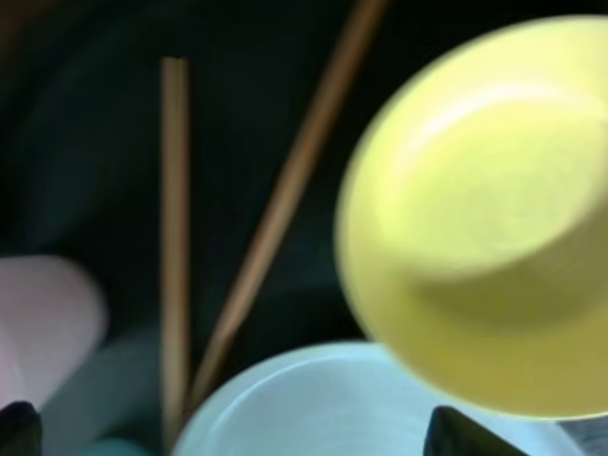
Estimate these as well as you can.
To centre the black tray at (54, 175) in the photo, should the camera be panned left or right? left
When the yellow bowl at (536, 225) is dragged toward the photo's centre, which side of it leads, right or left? left
